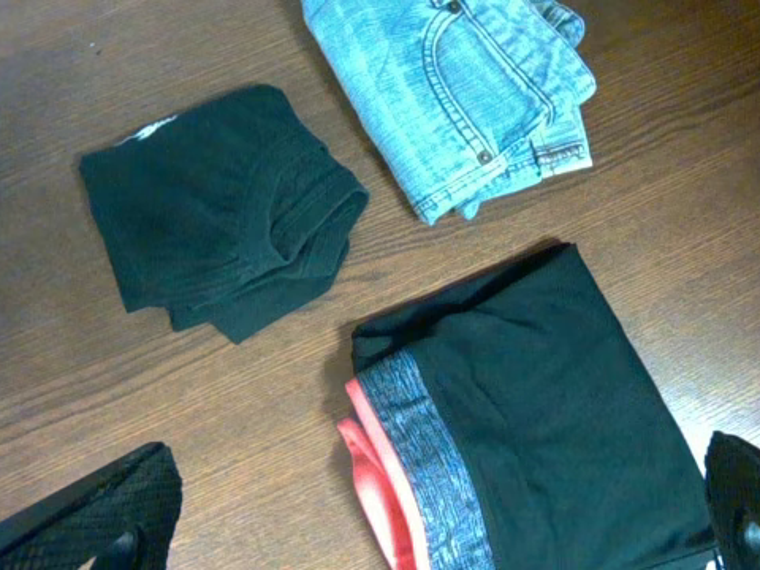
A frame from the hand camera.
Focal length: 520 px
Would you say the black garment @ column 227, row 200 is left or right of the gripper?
left
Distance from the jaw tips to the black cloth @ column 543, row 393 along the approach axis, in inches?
8.1 in
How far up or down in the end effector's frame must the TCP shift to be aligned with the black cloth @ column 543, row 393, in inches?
5.3 in down
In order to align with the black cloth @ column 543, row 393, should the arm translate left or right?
right
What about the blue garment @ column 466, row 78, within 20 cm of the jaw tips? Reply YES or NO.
NO
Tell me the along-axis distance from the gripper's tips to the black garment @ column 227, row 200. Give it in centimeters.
25.7 cm
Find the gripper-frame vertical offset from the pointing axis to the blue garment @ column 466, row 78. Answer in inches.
2.1 in up
